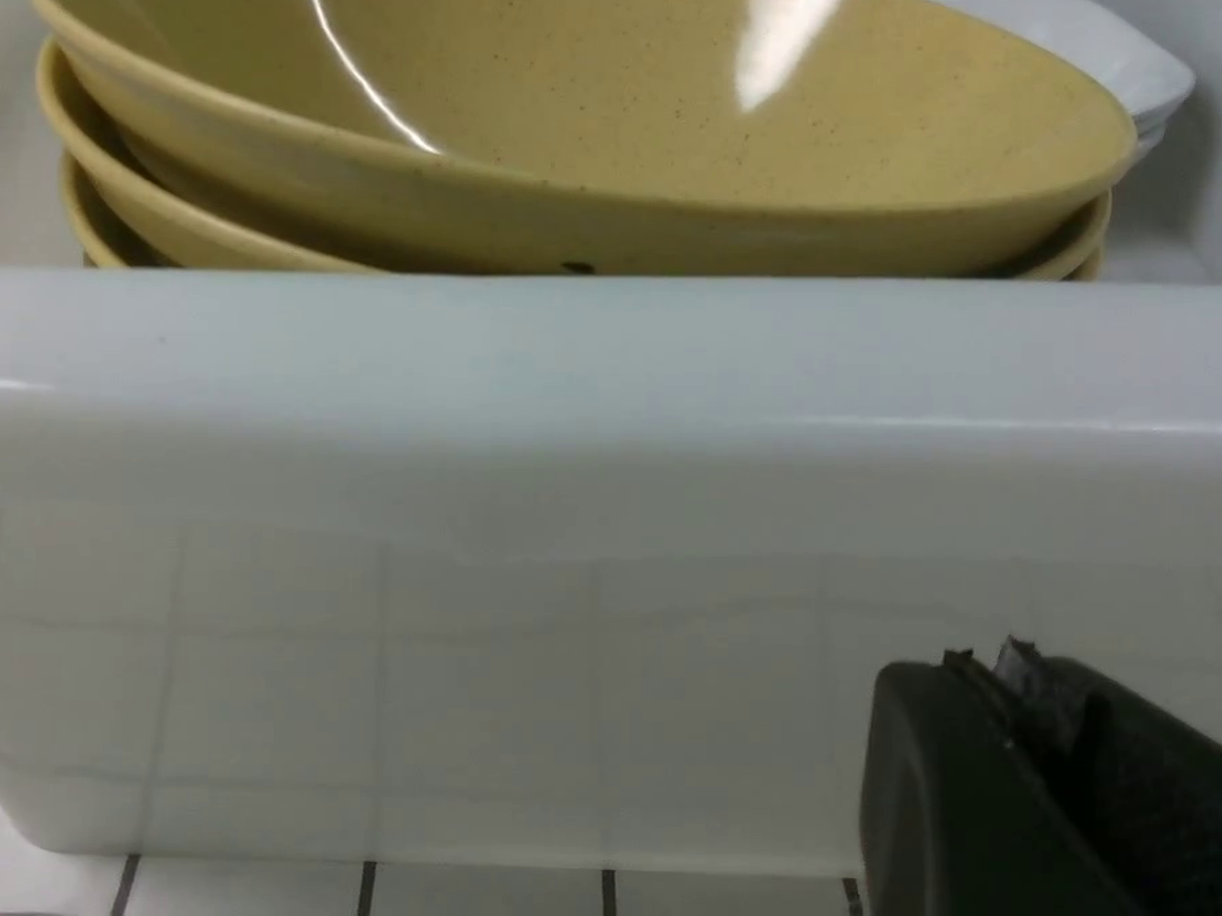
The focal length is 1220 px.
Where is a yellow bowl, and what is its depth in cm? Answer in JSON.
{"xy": [508, 106], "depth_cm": 33.4}
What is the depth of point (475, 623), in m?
0.184
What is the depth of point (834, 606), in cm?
17.6
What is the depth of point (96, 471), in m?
0.137
